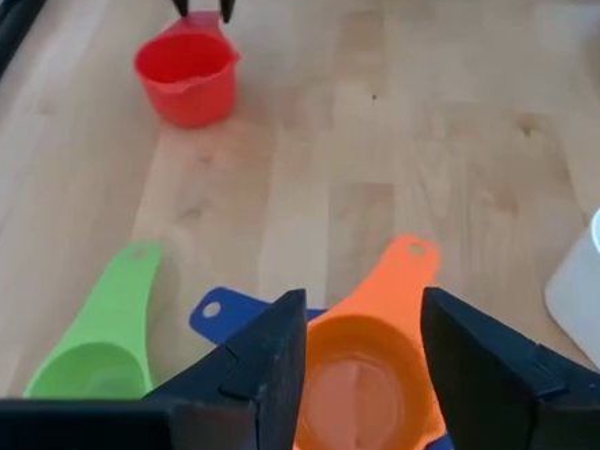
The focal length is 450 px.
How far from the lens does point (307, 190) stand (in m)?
0.34

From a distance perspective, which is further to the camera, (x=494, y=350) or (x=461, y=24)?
(x=461, y=24)

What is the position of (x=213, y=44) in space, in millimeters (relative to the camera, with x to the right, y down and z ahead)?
(-68, -144, 365)

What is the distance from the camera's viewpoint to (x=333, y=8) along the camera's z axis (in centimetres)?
45.3

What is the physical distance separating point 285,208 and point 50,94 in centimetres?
24.0

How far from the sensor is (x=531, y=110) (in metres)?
0.37

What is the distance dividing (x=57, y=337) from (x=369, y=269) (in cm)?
20.4

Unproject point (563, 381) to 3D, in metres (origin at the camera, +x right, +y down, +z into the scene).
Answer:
(0.037, 0.022, 0.058)

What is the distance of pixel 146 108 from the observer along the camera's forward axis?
1.276ft

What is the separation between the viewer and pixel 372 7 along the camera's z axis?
45.2 cm

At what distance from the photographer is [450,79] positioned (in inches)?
15.52

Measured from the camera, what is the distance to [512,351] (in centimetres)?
6.9

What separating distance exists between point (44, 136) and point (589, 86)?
46.9 cm

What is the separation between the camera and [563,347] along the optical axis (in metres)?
0.27

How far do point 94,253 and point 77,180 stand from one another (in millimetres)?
69

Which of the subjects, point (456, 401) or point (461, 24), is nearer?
point (456, 401)

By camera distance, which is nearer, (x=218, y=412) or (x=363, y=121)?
(x=218, y=412)

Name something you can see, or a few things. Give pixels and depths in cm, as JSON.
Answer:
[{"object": "navy cup", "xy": [215, 317], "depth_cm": 28.7}]
